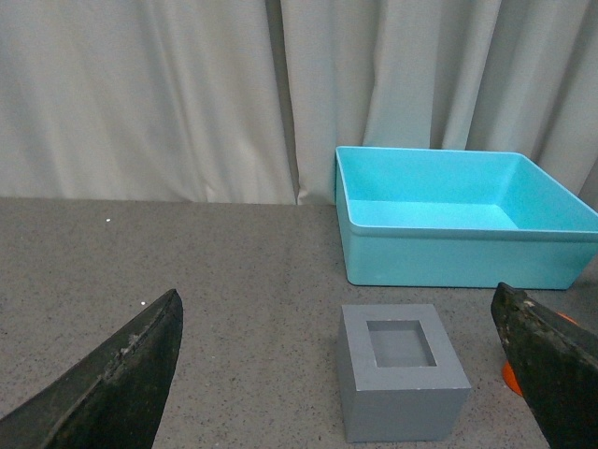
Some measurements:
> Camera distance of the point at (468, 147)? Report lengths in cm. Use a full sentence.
From the viewpoint of this photo, the point at (468, 147) is 63.9 cm away.
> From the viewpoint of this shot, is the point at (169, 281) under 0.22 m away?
No
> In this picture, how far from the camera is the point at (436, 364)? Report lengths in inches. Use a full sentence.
In camera coordinates, the point at (436, 364) has a depth of 11.8 in.
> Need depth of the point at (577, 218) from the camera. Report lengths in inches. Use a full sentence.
The point at (577, 218) is at a depth of 19.2 in.
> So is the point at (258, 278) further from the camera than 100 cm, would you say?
No
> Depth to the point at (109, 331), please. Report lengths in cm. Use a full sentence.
Looking through the camera, the point at (109, 331) is about 41.4 cm away.
